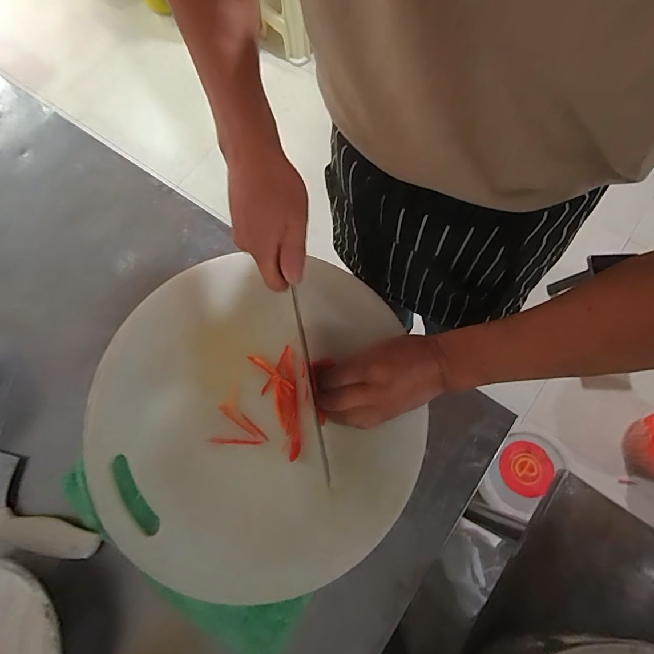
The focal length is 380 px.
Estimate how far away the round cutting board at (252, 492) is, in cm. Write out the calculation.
Edges: (241, 252), (241, 605)
Actual size ≈ 38.7 cm
Size in the image = 605 - 252 = 353 px
Depth = focal length × actual size / size in the image = 380 × 38.7 / 353 = 41.7 cm
